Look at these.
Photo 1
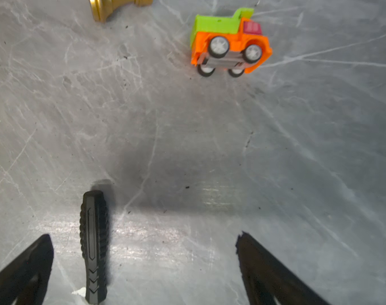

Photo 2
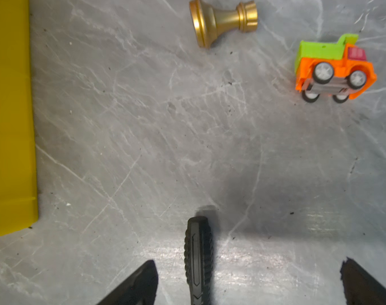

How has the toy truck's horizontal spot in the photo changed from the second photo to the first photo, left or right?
Left.
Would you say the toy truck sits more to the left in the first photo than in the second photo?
Yes.
